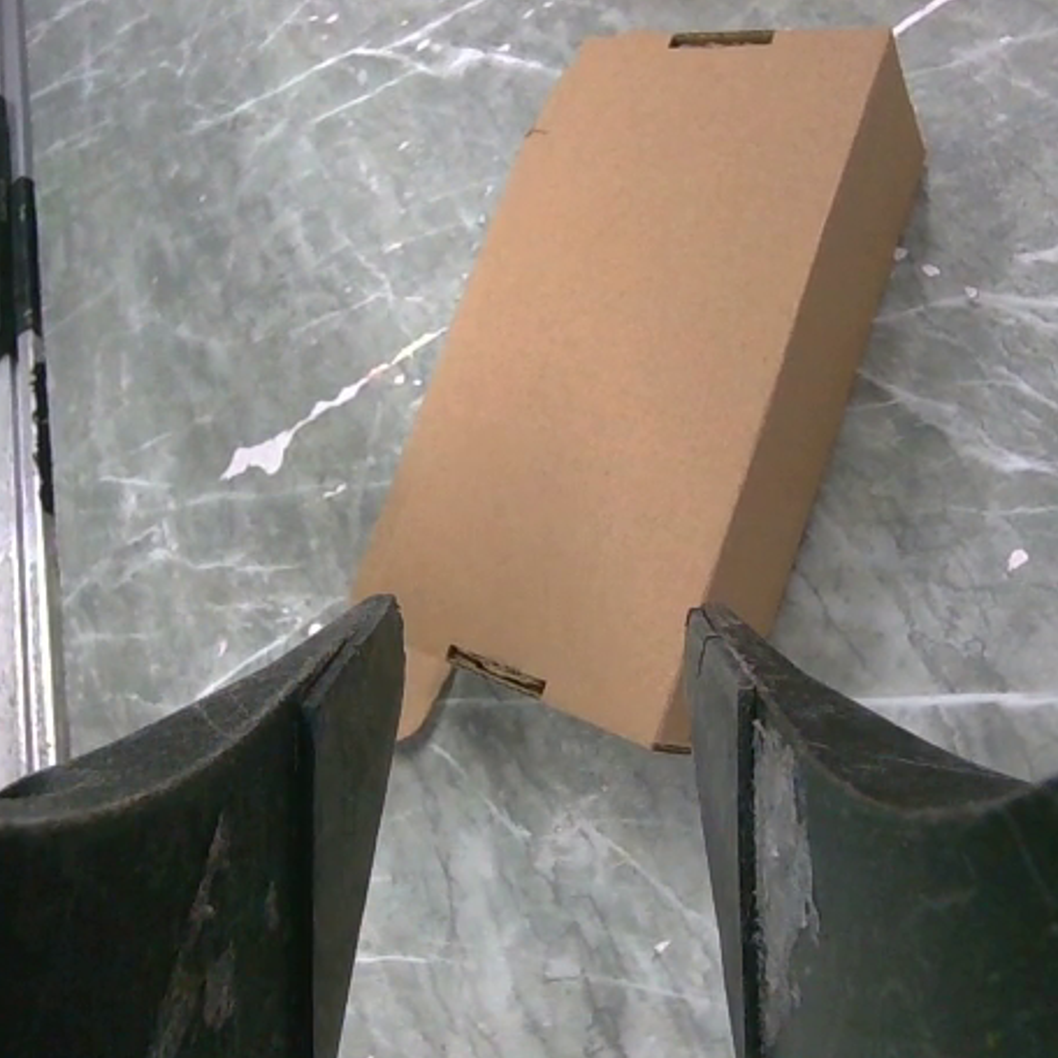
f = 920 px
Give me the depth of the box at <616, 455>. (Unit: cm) 22.3 centimeters
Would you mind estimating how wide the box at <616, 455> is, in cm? 10.9 centimeters
